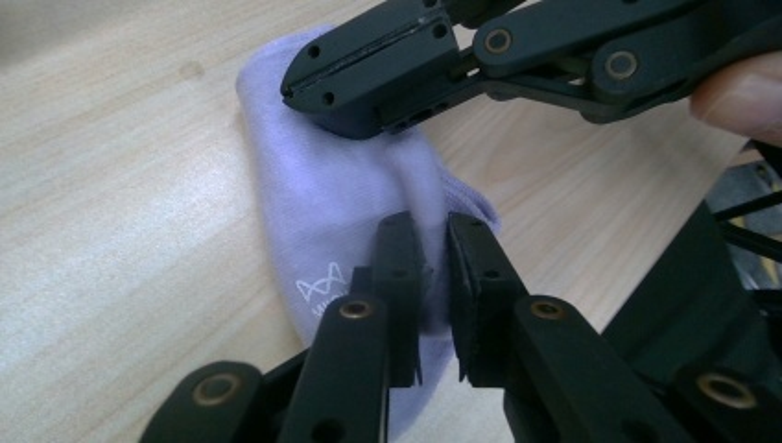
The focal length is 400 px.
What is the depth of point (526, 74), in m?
0.082
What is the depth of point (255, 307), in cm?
11.1
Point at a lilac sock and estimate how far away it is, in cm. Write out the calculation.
Pixel: (323, 203)
Opposite edges: (281, 286), (433, 149)
Size in pixels = sqrt((433 - 281)^2 + (286 - 149)^2) = 205 px
Actual size ≈ 4.7 cm
Depth = focal length * actual size / size in pixels = 400 * 4.7 / 205 = 9.2 cm
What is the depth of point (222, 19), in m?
0.121
